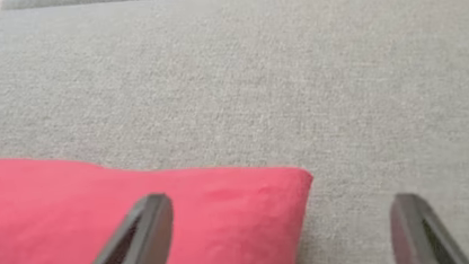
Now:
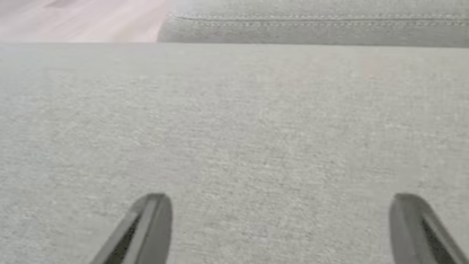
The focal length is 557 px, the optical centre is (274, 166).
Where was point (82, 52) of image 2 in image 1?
out of view
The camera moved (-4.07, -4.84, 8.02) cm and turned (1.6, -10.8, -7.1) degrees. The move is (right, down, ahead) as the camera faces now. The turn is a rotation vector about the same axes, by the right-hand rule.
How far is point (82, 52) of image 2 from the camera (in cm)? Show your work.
In image 1: out of view, so can't triangulate
Depth by eye ≈ 43.8 cm
